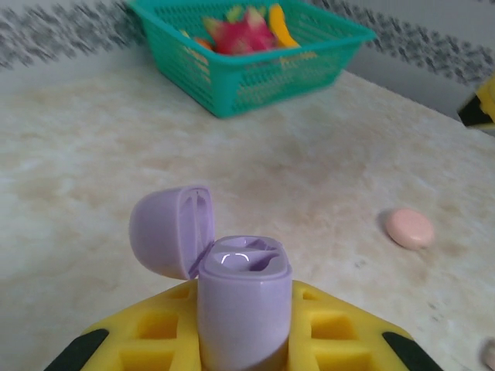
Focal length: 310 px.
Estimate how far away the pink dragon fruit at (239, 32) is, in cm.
48.7
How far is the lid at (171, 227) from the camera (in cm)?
7.4
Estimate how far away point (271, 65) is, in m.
0.410
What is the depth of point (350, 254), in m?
0.303
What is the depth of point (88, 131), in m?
0.391
